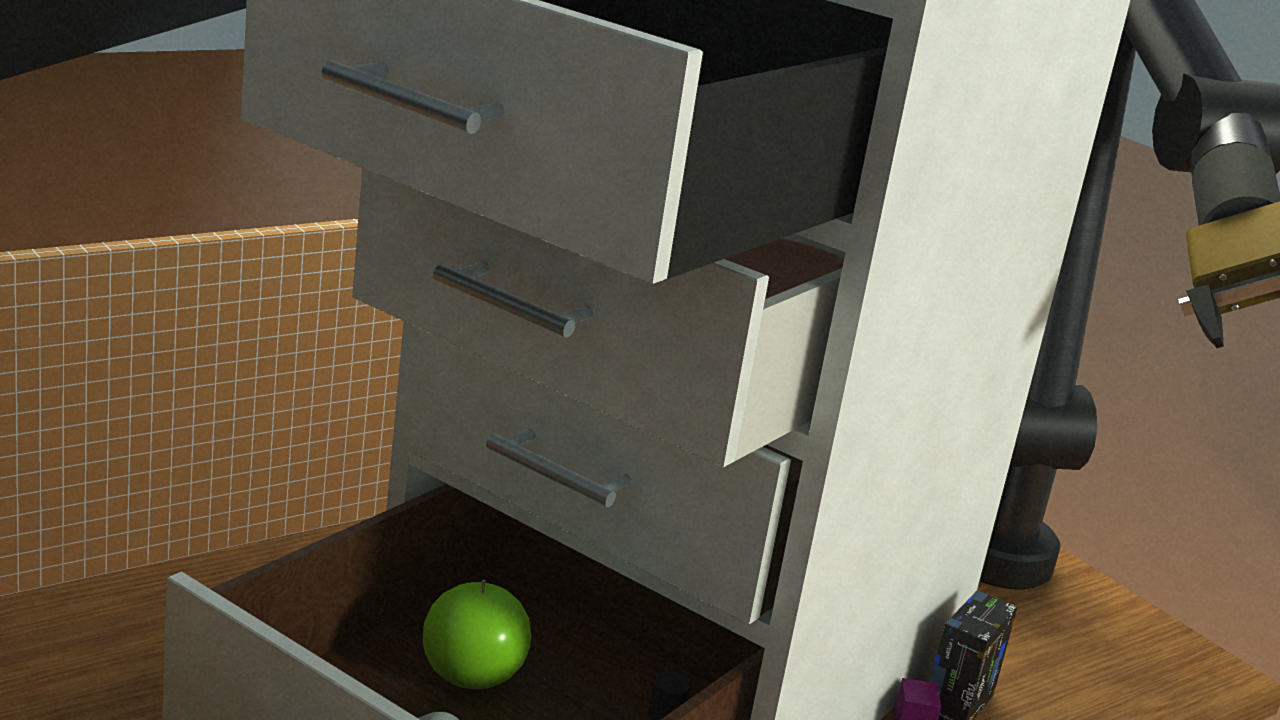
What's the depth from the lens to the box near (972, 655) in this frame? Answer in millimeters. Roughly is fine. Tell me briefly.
Roughly 1233 millimeters.
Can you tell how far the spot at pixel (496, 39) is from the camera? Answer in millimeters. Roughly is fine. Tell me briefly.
Around 839 millimeters.
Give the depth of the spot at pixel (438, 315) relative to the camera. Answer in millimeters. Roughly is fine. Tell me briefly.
The depth is 1060 millimeters.
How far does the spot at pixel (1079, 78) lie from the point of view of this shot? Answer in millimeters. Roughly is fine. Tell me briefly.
The spot at pixel (1079, 78) sits about 1123 millimeters away.
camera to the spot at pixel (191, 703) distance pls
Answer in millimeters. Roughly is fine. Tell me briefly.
Around 1073 millimeters.
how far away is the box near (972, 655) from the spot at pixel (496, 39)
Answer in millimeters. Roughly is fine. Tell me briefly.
I get 636 millimeters.
